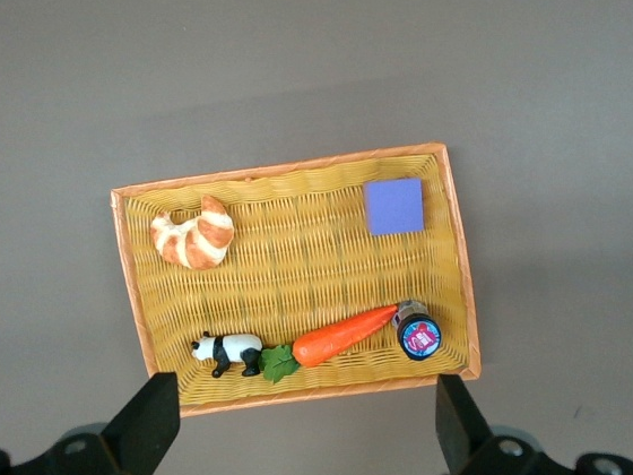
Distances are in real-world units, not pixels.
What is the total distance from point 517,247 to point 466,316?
5.13 inches

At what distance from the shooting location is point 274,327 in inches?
22.75

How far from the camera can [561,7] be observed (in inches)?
20.82

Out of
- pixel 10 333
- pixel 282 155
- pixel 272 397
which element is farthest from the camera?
pixel 10 333

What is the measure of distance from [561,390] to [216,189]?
1.713ft

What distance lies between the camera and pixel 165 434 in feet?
0.467

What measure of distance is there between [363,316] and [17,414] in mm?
490

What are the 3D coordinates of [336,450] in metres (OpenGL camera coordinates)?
(0.027, -0.290, -0.596)

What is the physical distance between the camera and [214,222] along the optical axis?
527mm

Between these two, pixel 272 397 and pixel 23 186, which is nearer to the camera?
pixel 272 397

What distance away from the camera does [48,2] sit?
1.832 feet

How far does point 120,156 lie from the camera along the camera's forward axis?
0.572 meters

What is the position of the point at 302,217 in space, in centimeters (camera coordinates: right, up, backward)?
(-1.8, 2.5, -56.4)

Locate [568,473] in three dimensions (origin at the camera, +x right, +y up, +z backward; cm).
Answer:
(5.9, -5.6, -10.0)

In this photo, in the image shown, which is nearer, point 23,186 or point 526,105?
point 526,105

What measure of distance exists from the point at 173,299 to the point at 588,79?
0.597 m

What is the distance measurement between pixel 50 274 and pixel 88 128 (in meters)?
0.199

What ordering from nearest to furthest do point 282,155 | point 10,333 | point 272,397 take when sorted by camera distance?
1. point 272,397
2. point 282,155
3. point 10,333

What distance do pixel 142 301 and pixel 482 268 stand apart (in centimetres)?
42.7

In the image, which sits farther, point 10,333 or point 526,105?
point 10,333

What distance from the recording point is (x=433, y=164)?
505 mm

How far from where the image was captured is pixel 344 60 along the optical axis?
1.796 ft

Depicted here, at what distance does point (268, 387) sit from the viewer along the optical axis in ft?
1.779
